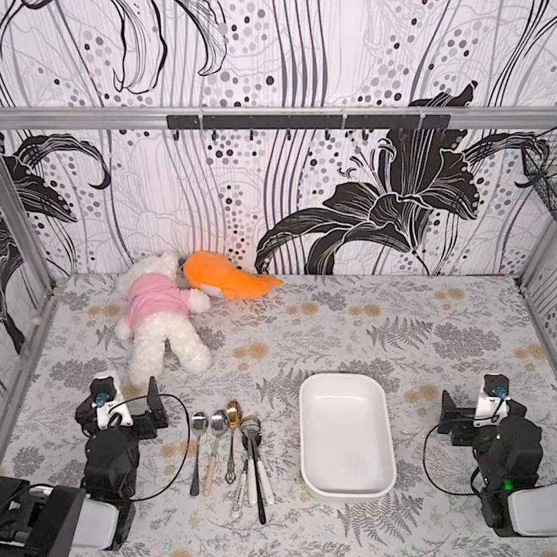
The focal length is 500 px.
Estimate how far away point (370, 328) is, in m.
1.139
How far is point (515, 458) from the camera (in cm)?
70.0
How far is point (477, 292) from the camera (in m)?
1.216
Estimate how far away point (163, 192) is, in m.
1.091
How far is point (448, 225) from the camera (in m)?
1.167
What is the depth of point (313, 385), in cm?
97.9
